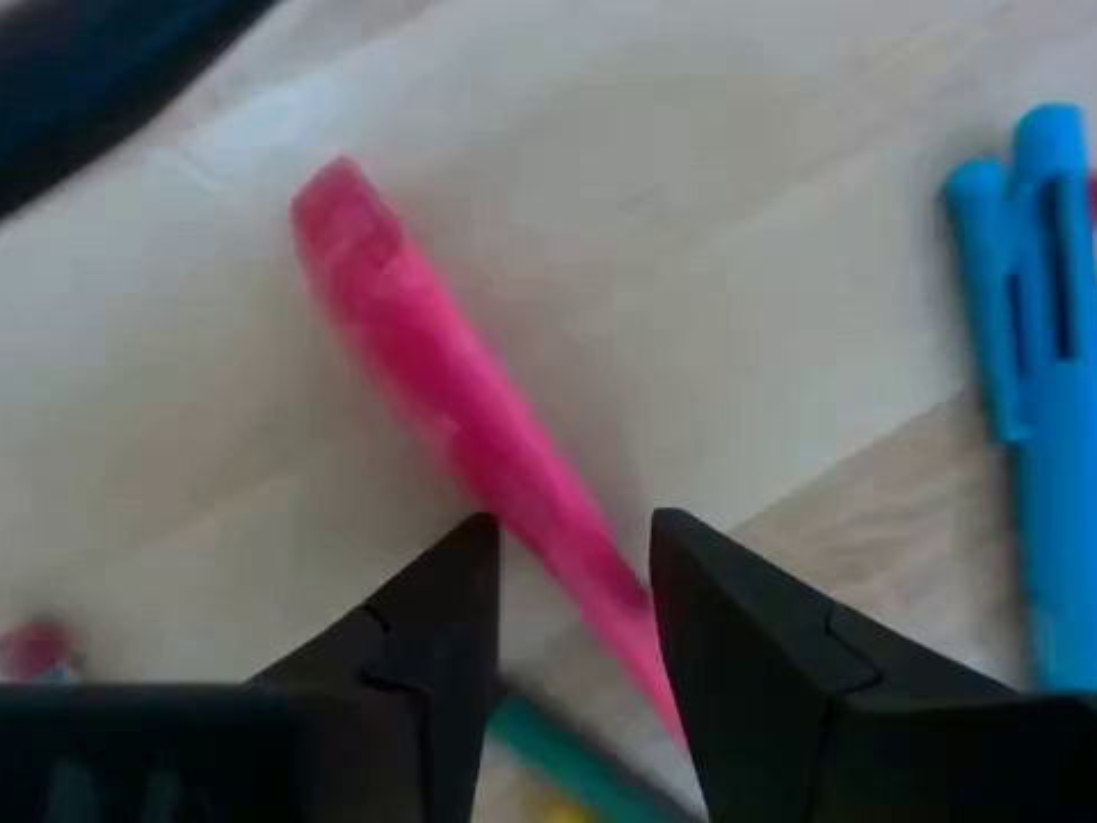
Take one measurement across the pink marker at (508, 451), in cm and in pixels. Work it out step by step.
Real size ≈ 1.4 cm
Opposite edges: (464, 483), (542, 428)
Apparent size = √((542 - 464)² + (483 - 428)²) = 95 px
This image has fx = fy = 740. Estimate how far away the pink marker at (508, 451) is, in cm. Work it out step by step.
Distance from the camera = focal length · real size / apparent size = 740 · 1.4 / 95 = 10.9 cm
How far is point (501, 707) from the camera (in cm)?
11.4
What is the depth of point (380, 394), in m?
0.10
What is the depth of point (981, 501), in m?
0.13
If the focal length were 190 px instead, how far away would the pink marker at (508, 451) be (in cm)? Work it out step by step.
Distance from the camera = focal length · real size / apparent size = 190 · 1.4 / 95 = 2.8 cm
